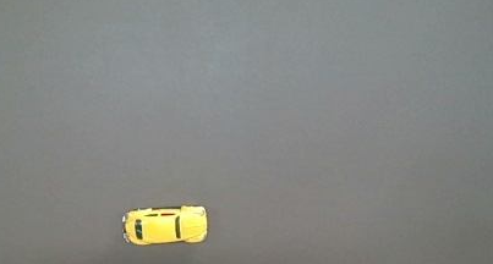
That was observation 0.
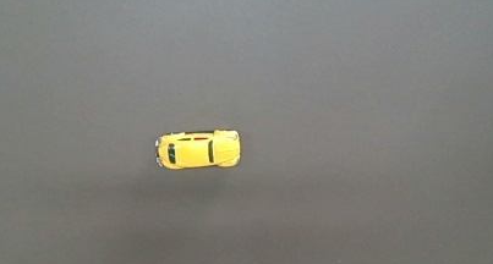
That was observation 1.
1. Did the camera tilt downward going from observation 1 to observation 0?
No
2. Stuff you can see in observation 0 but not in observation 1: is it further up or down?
Up
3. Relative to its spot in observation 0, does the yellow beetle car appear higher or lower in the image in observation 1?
Higher
